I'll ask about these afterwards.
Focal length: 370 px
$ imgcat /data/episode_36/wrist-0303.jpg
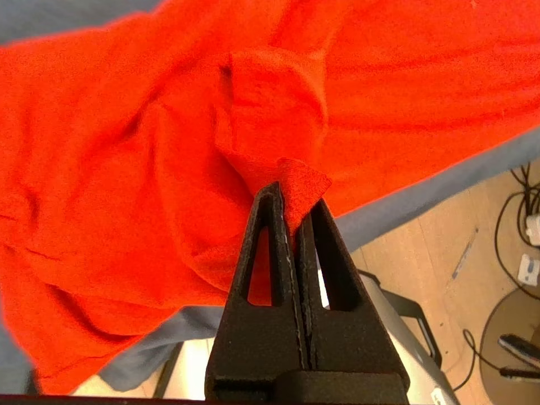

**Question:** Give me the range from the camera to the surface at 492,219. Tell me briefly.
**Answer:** Maybe 1188 mm.

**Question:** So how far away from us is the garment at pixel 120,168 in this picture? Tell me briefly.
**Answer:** 204 mm from the camera.

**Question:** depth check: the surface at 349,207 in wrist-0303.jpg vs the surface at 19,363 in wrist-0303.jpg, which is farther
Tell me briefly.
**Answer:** The surface at 349,207 in wrist-0303.jpg is the more distant one.

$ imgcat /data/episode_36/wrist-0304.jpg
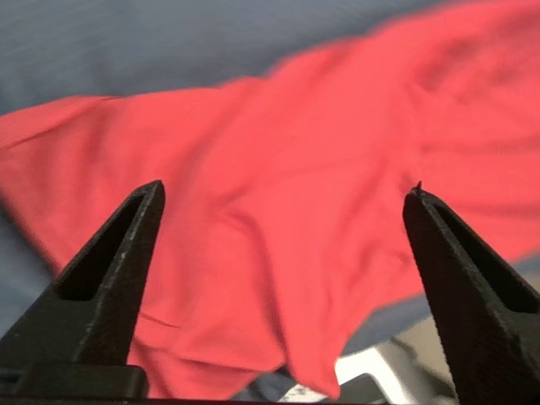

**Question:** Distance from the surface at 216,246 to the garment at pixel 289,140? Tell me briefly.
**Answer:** Best guess: 76 mm.

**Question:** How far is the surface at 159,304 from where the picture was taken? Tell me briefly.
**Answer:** That's 186 mm.

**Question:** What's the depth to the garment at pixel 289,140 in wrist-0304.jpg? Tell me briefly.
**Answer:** I'd say 221 mm.

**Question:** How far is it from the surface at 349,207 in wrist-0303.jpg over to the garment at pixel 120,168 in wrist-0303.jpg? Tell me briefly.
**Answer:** Estimated: 162 mm.

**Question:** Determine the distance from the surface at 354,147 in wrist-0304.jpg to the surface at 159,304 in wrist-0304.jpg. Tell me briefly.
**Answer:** About 149 mm apart.

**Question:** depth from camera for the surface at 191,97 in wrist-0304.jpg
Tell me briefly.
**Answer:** Estimated at 205 mm.

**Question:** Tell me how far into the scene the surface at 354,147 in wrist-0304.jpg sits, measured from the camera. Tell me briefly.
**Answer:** That's 235 mm.

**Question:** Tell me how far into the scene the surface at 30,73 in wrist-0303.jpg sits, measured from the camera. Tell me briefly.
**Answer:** It's 188 mm away.

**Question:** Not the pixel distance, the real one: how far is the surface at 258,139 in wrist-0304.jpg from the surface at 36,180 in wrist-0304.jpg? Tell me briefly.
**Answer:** Just about 120 mm.

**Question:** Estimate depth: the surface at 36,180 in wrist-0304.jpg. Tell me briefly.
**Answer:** I'd estimate 181 mm.

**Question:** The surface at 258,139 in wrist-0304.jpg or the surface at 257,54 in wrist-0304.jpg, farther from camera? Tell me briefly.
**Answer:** The surface at 257,54 in wrist-0304.jpg is the farther one.

